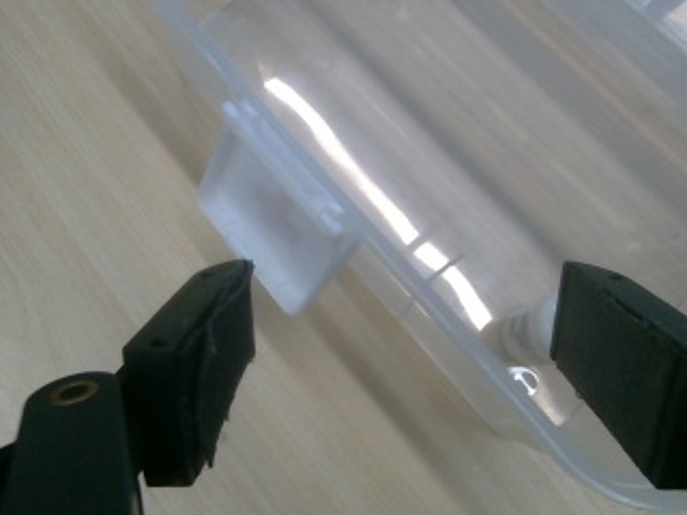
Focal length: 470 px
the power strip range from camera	not in view
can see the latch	true
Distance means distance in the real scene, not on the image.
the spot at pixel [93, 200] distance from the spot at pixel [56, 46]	104 mm
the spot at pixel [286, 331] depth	239 mm
